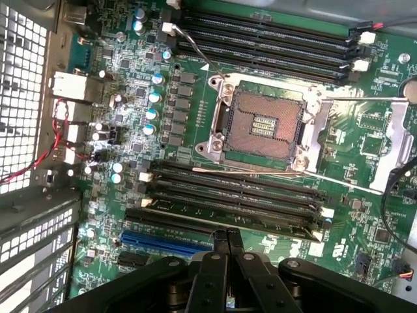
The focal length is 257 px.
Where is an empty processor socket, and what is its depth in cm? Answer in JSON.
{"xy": [263, 127], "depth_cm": 21.1}
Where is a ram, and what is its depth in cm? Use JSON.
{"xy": [225, 214], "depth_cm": 20.9}
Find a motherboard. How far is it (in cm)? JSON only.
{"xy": [163, 111], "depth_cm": 21.4}
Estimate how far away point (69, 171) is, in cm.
20.8
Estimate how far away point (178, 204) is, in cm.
21.0
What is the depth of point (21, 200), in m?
0.178
